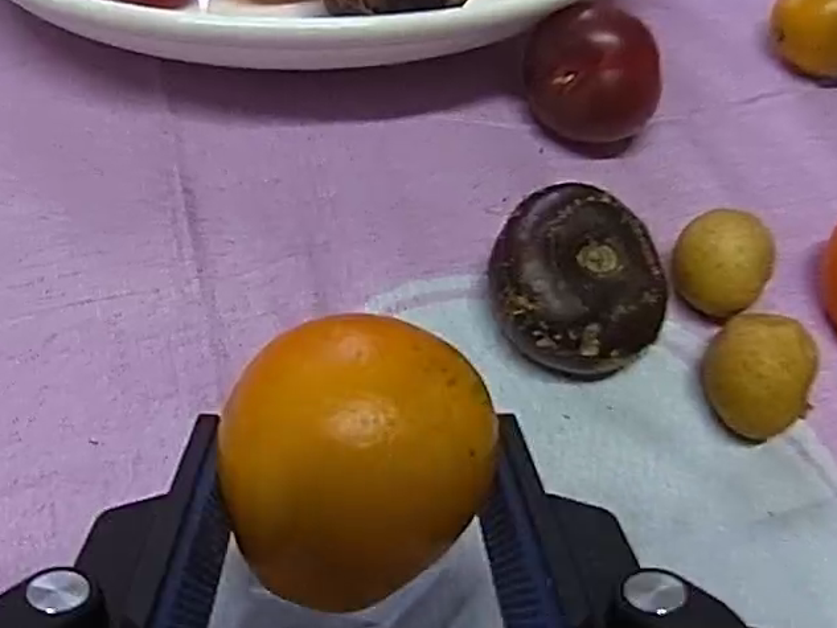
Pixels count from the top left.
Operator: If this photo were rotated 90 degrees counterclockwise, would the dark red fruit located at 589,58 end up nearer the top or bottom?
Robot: Top
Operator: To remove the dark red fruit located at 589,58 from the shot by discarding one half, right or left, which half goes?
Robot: Right
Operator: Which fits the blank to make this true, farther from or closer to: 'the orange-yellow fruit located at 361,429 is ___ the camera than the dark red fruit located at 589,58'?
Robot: Closer to
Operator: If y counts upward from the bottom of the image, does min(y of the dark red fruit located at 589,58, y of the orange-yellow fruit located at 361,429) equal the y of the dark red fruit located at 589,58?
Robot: No
